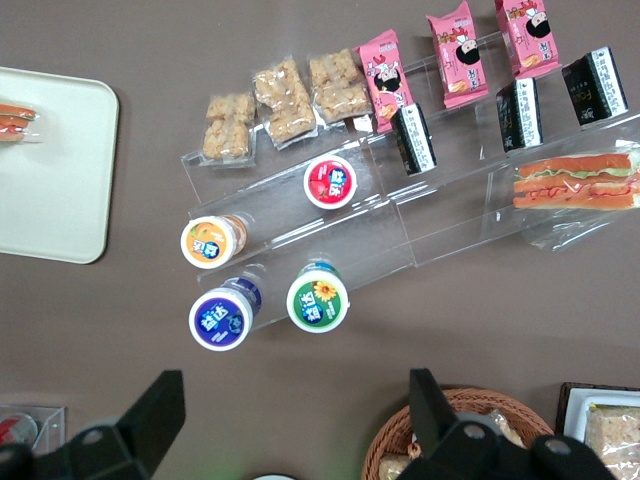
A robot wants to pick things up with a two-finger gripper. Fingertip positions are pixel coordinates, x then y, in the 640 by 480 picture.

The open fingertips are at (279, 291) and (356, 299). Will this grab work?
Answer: Yes

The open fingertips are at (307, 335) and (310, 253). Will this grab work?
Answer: Yes

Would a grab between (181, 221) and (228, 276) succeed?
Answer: Yes

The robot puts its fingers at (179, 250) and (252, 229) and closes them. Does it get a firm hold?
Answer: Yes

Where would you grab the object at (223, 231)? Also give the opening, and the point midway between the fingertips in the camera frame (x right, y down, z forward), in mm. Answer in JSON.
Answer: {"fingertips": [[205, 208], [224, 273]], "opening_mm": 75, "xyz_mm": [-122, 0, 431]}

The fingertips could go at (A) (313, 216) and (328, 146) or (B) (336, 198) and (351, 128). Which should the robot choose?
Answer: A

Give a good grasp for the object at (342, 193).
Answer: [[296, 180], [363, 186]]

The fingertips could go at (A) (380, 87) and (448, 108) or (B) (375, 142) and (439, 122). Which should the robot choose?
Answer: B

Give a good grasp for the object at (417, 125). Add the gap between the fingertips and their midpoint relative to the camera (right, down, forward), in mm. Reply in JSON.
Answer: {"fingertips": [[389, 149], [431, 136]], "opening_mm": 51, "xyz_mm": [100, -113, 446]}

